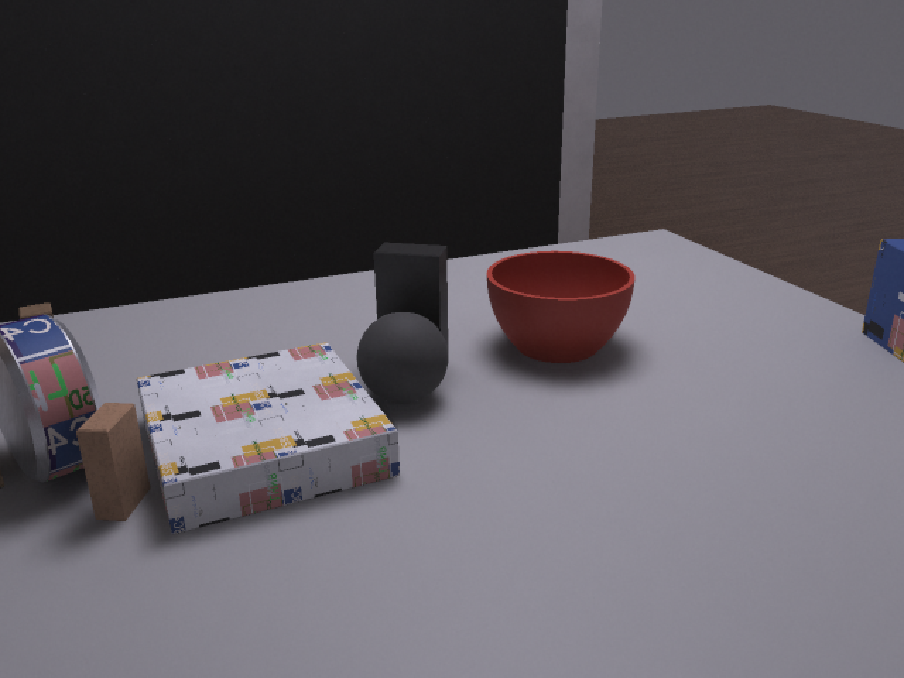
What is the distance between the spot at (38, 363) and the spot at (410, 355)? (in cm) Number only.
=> 19.5
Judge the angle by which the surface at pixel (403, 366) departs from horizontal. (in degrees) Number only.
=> 76
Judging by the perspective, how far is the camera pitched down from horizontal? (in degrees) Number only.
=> 24
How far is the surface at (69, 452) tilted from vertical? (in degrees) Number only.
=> 22
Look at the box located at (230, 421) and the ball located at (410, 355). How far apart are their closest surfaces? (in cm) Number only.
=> 0.7
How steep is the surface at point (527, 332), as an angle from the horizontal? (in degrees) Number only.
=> 68
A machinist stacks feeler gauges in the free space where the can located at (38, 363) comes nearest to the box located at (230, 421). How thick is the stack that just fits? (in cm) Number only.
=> 2.1
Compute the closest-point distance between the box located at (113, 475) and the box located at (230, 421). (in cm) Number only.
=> 0.5
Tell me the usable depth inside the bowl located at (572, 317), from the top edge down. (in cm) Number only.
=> 5.1
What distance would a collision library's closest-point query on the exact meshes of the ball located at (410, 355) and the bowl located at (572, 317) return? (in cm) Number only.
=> 5.4
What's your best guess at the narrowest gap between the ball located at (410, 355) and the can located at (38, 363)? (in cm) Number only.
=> 14.6
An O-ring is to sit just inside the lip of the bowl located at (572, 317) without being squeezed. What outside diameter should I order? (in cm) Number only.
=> 9.5
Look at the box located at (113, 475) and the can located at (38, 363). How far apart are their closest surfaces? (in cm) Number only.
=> 0.5
